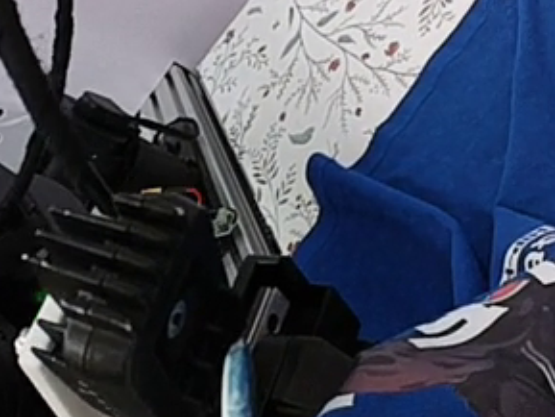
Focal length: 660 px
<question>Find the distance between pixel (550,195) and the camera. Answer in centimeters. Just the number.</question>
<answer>28.1</answer>
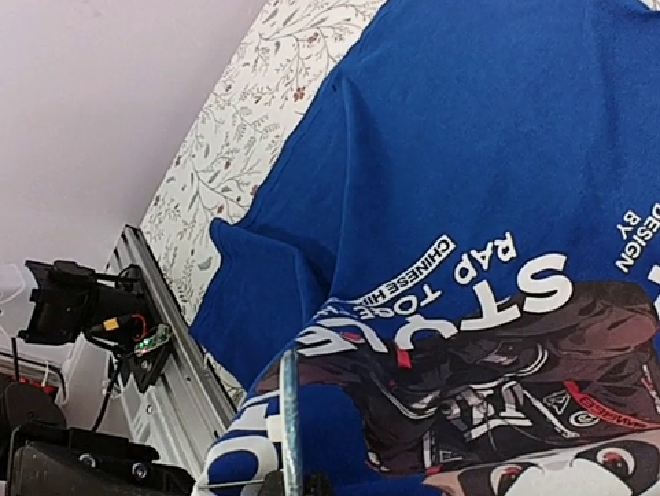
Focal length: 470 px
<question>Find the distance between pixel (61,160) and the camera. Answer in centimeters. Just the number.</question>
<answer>59.6</answer>
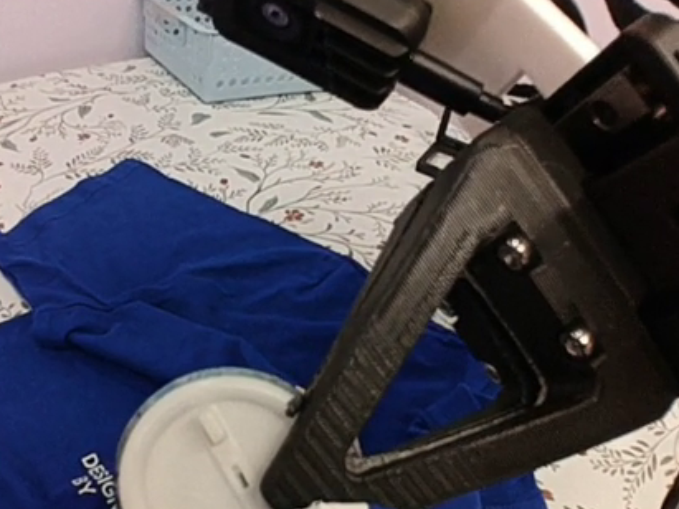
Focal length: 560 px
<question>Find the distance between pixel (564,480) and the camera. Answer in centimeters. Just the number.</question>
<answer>27.2</answer>
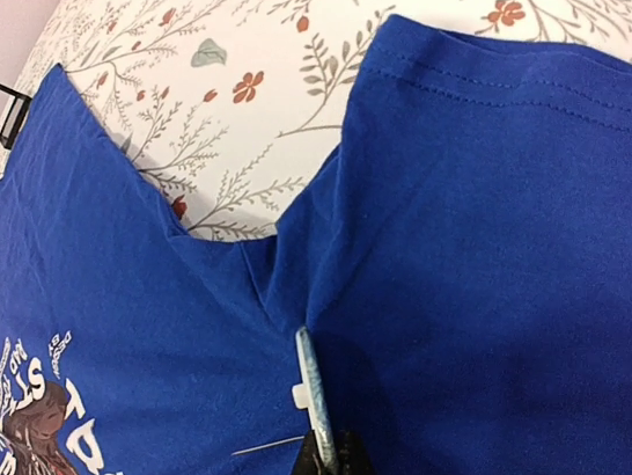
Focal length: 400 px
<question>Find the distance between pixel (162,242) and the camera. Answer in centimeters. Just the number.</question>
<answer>16.3</answer>
